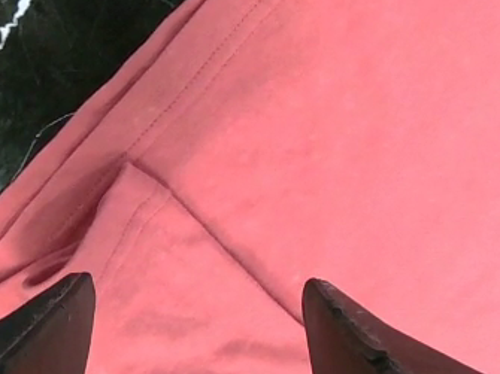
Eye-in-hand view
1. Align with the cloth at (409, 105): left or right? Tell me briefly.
To center on the cloth at (409, 105), the arm must translate right.
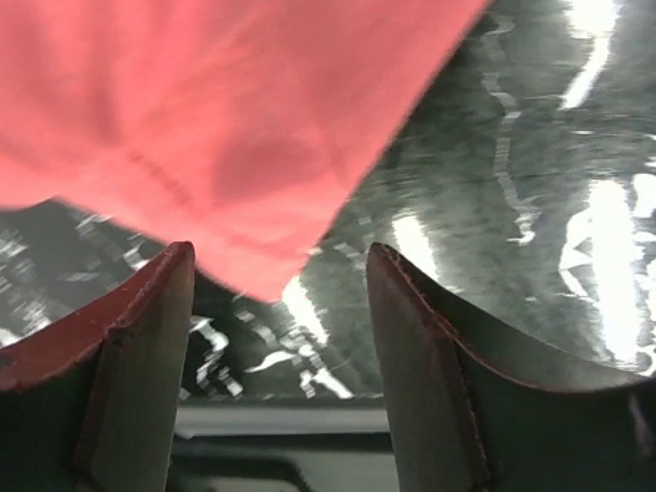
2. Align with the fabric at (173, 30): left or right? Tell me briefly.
To center on the fabric at (173, 30), the arm must translate left.
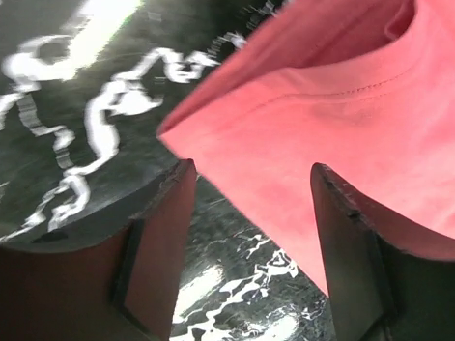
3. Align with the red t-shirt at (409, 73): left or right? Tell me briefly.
To center on the red t-shirt at (409, 73), the arm must translate right.
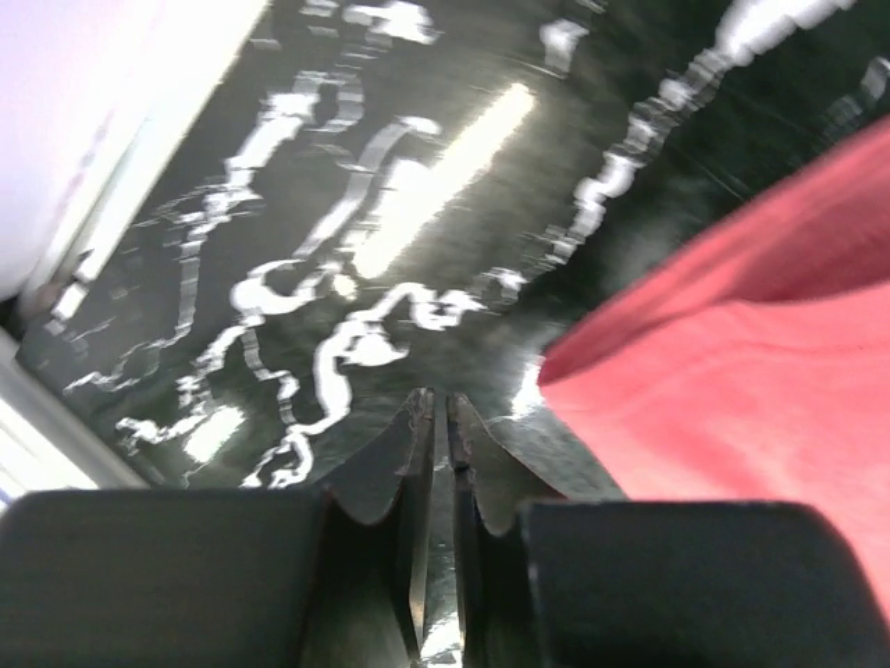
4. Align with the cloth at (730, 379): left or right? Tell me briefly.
To center on the cloth at (730, 379), the arm must translate right.
